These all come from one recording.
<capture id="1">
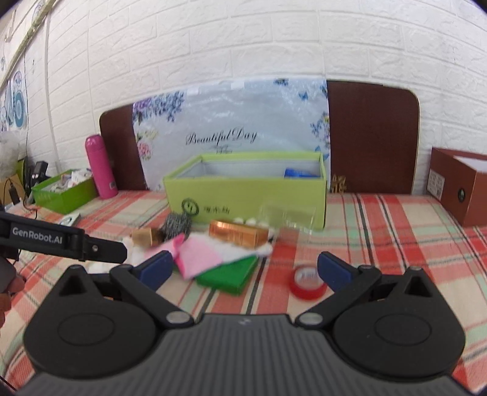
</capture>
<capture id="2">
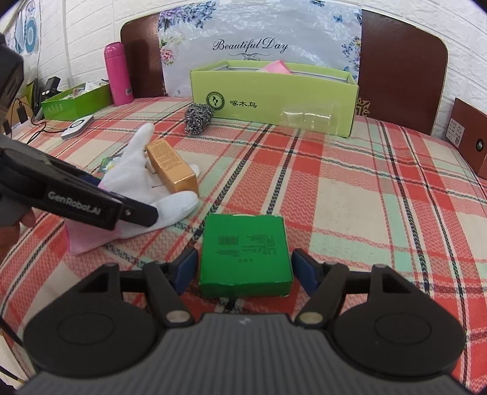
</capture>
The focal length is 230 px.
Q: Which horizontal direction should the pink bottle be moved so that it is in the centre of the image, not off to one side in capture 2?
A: right
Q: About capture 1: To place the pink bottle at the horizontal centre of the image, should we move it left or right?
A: right
